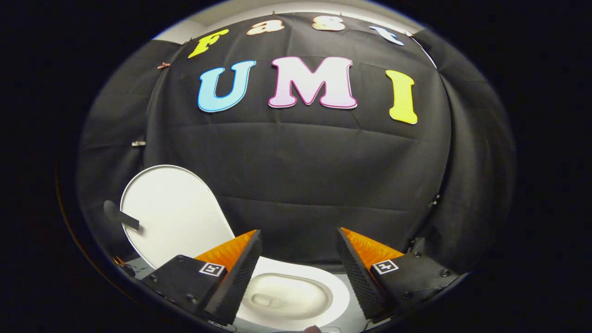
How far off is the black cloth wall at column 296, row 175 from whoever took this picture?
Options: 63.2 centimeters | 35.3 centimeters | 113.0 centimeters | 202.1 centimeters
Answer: 63.2 centimeters
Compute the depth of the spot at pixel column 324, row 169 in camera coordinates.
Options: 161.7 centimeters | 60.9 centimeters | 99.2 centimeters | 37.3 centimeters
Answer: 60.9 centimeters
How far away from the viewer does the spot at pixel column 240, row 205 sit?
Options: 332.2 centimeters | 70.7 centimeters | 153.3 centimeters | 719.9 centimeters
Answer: 70.7 centimeters
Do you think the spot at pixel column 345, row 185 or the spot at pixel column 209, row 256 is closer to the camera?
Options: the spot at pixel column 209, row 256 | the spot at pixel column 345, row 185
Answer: the spot at pixel column 209, row 256
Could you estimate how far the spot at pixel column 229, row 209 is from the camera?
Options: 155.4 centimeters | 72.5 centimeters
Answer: 72.5 centimeters
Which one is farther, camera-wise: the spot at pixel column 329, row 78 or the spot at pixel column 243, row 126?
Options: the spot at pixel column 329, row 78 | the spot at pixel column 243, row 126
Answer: the spot at pixel column 243, row 126
